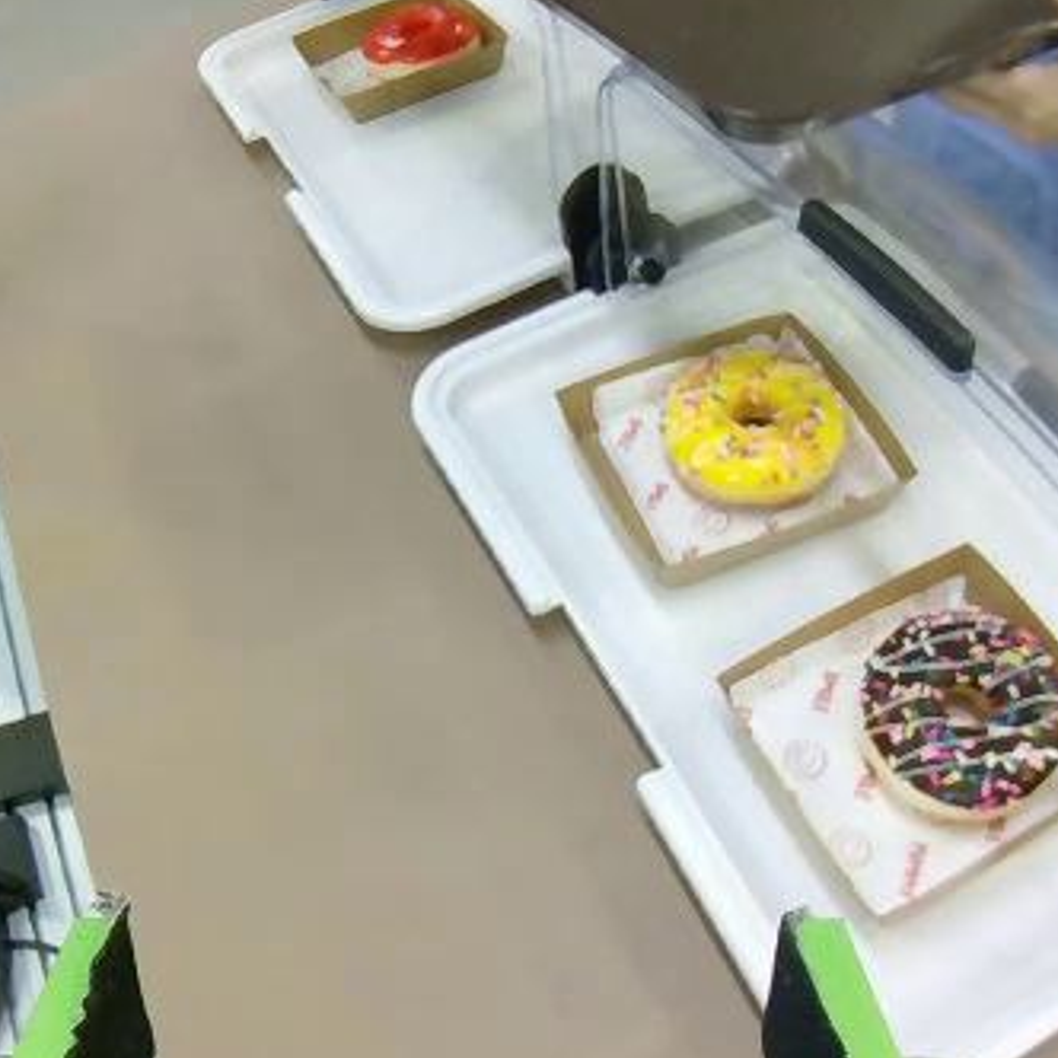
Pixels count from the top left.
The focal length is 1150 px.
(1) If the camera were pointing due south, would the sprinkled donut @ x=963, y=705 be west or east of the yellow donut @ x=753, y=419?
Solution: west
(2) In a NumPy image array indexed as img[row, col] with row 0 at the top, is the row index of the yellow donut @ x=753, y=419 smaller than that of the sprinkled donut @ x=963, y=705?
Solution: yes
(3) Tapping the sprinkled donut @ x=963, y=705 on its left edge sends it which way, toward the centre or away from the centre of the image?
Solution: away from the centre
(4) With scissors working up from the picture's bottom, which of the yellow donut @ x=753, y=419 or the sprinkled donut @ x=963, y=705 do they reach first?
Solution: the sprinkled donut
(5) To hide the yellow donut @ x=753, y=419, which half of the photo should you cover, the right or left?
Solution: right
